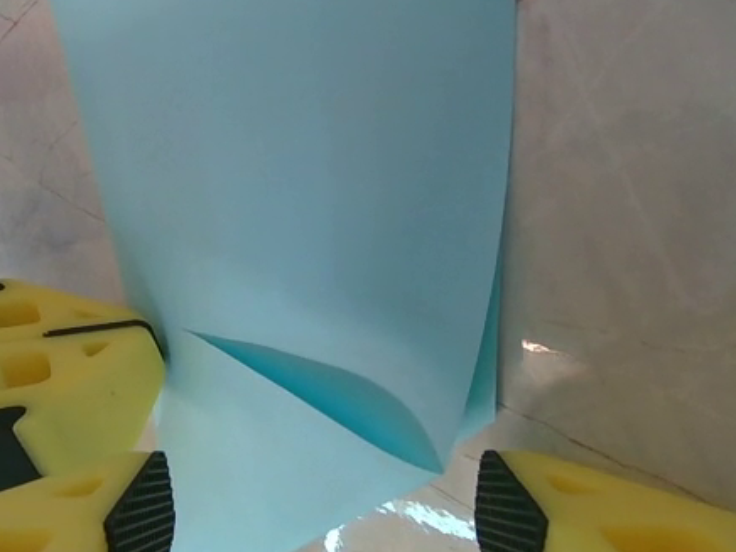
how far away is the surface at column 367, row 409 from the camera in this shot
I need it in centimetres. 11.7 cm
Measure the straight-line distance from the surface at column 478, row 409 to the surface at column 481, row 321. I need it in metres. 0.015 m
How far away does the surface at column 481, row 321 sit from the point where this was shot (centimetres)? 9.5 cm
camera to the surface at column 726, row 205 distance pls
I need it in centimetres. 7.1 cm
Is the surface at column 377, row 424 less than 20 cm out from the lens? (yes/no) yes
